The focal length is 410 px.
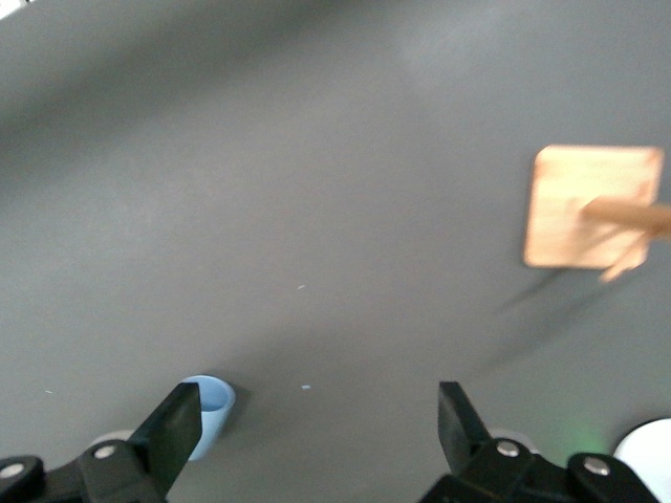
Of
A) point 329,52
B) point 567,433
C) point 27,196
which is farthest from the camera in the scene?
point 567,433

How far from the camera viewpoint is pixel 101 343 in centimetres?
62.1

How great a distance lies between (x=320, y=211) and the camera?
569mm

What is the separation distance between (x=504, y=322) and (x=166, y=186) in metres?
0.525

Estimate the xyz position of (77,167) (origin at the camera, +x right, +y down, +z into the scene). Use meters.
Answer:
(-0.368, -0.121, 0.566)

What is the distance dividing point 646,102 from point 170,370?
2.530ft

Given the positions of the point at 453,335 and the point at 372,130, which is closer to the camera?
the point at 372,130

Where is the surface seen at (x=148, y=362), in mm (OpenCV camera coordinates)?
(-295, 169, 625)

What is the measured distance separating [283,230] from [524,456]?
49.8cm

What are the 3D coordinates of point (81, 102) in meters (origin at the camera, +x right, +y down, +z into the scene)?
(-0.351, -0.206, 0.548)

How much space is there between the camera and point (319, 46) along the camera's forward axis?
0.525m

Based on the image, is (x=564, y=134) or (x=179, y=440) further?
(x=564, y=134)

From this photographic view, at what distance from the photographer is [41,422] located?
65.2 cm

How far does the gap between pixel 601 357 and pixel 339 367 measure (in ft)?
1.288

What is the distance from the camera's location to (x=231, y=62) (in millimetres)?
532

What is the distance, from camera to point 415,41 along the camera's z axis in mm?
520

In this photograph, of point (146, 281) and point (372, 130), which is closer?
point (372, 130)

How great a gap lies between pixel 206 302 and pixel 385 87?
396 mm

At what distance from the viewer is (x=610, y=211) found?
0.494 metres

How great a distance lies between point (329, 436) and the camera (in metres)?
0.642

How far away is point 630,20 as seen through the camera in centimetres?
50.7

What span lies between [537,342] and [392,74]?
1.426ft

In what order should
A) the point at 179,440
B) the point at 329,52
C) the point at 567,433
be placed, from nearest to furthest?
the point at 179,440 < the point at 329,52 < the point at 567,433
